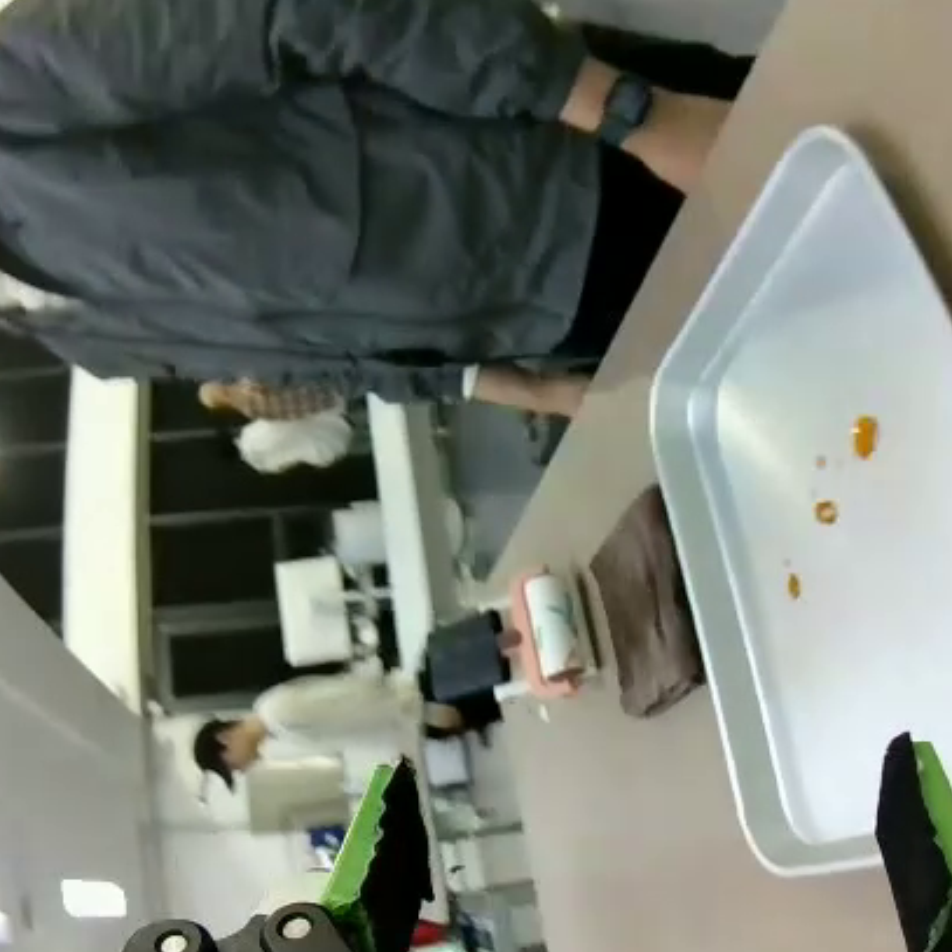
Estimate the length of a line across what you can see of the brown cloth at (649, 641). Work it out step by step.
Actual span ≈ 16.6 cm
Edges: (620, 519), (666, 710)
Apparent span = sqrt((666 - 620)^2 + (710 - 519)^2) = 196 px
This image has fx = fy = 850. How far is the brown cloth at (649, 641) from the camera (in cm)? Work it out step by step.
Distance = focal length * actual span / apparent span = 850 * 16.6 / 196 = 72.0 cm
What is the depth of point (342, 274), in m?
0.662
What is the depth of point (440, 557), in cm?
210.4
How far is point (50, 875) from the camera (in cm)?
344.1
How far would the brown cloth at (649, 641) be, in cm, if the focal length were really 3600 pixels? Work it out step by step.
Distance = focal length * actual span / apparent span = 3600 * 16.6 / 196 = 304.9 cm
